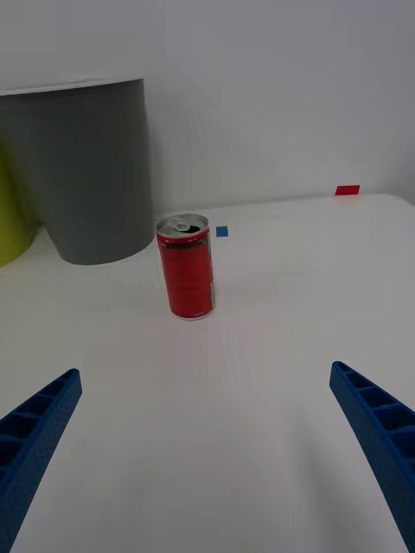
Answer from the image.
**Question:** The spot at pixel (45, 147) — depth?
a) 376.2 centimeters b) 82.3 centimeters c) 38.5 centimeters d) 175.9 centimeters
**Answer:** c

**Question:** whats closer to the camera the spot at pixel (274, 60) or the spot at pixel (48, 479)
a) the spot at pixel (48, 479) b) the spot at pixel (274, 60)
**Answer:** a

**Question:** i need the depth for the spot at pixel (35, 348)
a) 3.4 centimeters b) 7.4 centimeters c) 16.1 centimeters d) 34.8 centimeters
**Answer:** d

